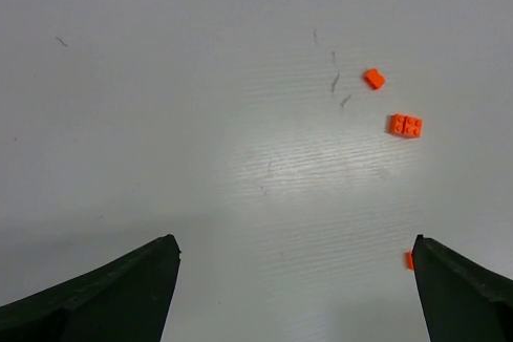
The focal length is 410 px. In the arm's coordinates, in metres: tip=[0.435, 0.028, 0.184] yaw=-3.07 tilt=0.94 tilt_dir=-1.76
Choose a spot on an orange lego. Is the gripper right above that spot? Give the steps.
Orange lego: at (405, 126)
Going straight down, the gripper lands at: (228, 225)
Offset right in the image ≈ 0.149 m
Offset up in the image ≈ 0.082 m
Image right, in the arm's axes = (cos(yaw), sin(yaw)) = (cos(-3.07), sin(-3.07)) = (-0.997, -0.072)
Image up, in the arm's axes = (-sin(yaw), cos(yaw)) = (0.072, -0.997)
Move = offset right × image right + offset up × image up = 0.149 × (-0.997, -0.072) + 0.082 × (0.072, -0.997) = (-0.143, -0.092) m
Target = tip + move = (0.435, 0.028) + (-0.143, -0.092) = (0.292, -0.064) m
Distance to move = √((-0.143)² + (-0.092)²) = 0.170 m
Lined up (within 0.02 m)? 0.170 ≥ 0.02, so no
